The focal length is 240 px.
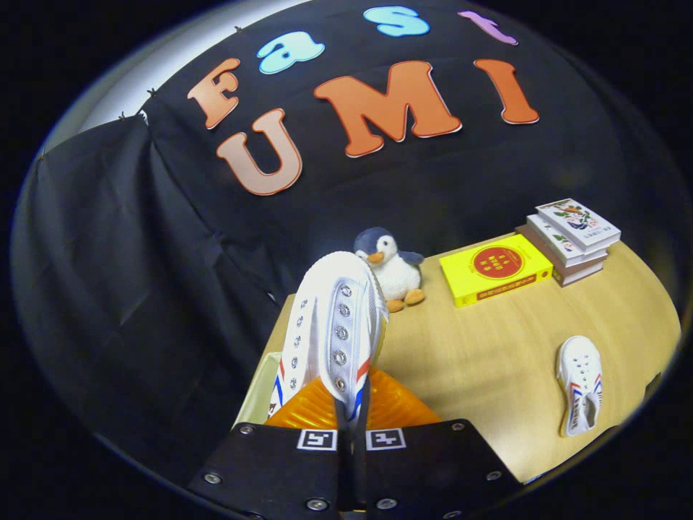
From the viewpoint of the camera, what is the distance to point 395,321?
20.98 inches

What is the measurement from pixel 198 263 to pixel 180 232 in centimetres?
17.7

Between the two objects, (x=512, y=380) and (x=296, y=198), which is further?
(x=296, y=198)

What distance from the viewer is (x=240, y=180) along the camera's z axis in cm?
79.6

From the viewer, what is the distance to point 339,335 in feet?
0.425

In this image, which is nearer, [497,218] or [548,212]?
[548,212]

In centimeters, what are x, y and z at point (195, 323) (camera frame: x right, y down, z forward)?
(-66.1, 30.6, 84.7)

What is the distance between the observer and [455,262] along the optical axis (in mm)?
574

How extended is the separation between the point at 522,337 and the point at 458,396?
0.597ft

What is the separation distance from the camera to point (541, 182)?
530mm

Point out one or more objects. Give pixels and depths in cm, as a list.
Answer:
- wooden table [480,354]: 36.1 cm
- yellow box [496,269]: 48.4 cm
- white shoe [333,331]: 12.9 cm
- plush penguin [390,267]: 54.3 cm

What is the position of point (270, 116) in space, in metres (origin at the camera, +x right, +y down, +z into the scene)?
(-0.252, -0.544, 0.616)

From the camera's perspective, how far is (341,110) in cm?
56.6

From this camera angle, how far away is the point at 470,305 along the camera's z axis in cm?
47.6

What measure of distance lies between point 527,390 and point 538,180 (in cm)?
69.3

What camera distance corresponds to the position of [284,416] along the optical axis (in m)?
0.079

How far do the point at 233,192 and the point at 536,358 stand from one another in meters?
1.091

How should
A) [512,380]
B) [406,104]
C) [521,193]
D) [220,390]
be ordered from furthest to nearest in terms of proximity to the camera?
[220,390] > [521,193] > [406,104] > [512,380]
